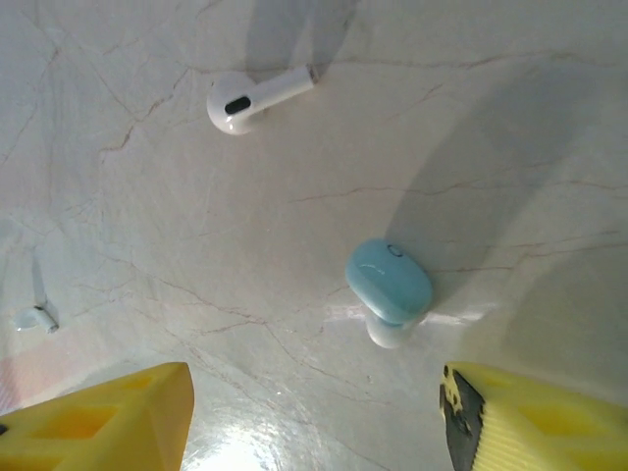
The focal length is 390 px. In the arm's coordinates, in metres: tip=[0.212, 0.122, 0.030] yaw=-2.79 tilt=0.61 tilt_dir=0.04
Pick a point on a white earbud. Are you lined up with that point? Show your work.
White earbud: at (236, 102)
Going straight down, the gripper lands at: (359, 339)
Gap right in the picture ≈ -0.027 m
Gap up in the picture ≈ 0.065 m
Picture right, in the arm's axes = (cos(yaw), sin(yaw)) = (cos(-2.79), sin(-2.79)) = (-0.939, -0.344)
Picture up, in the arm's axes = (-sin(yaw), cos(yaw)) = (0.344, -0.939)
Move = gap right · picture right + gap up · picture up = -0.027 · (-0.939, -0.344) + 0.065 · (0.344, -0.939) = (0.048, -0.052) m
Target = tip + move = (0.212, 0.122) + (0.048, -0.052) = (0.260, 0.070) m
Length of the move = √(0.048² + (-0.052)²) = 0.071 m
Lined up (within 0.02 m)? 0.071 ≥ 0.02, so no
